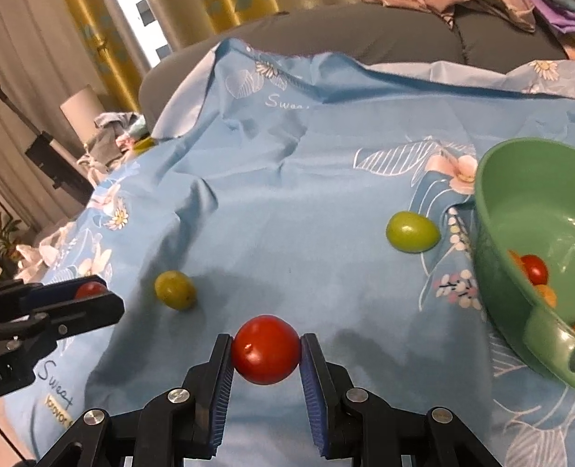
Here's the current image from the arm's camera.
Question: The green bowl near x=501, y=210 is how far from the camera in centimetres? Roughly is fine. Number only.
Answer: 20

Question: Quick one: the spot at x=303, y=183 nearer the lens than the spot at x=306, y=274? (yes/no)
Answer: No.

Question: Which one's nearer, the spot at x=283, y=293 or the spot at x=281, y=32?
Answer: spot at x=283, y=293

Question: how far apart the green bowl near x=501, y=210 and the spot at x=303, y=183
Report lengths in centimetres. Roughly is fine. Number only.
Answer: 21

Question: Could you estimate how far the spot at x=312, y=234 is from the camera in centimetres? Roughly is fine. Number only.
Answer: 27

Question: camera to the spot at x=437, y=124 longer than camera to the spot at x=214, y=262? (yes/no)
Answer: Yes.

